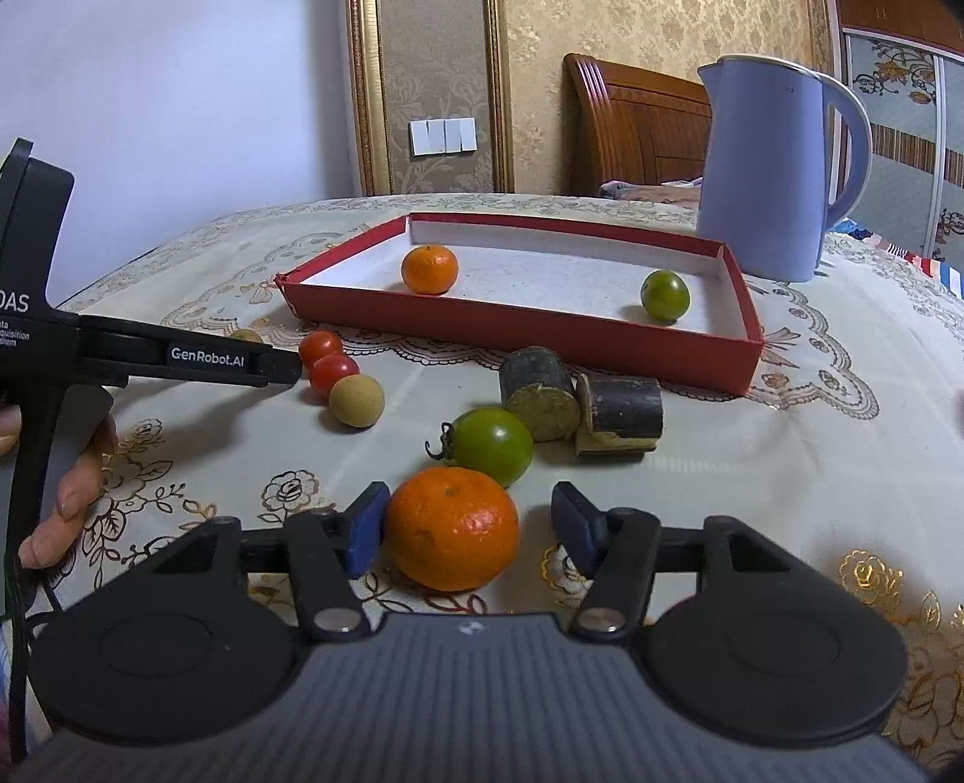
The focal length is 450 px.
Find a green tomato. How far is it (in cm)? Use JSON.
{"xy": [493, 444], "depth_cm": 15.9}
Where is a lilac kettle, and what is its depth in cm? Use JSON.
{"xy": [770, 168], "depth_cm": 32.3}
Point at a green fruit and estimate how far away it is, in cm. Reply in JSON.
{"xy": [664, 294], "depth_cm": 26.7}
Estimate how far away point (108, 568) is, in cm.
13.0
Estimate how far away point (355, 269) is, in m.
0.38
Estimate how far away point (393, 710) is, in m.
0.04
